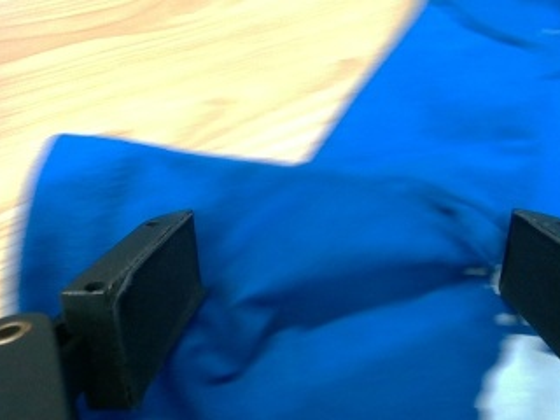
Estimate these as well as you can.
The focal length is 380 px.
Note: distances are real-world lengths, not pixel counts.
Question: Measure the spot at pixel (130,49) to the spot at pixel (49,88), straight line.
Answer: 1.2 inches

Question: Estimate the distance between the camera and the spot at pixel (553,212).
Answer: 3.7 inches

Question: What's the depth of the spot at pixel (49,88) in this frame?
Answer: 5.6 inches

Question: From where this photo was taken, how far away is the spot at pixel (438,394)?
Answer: 3.1 inches

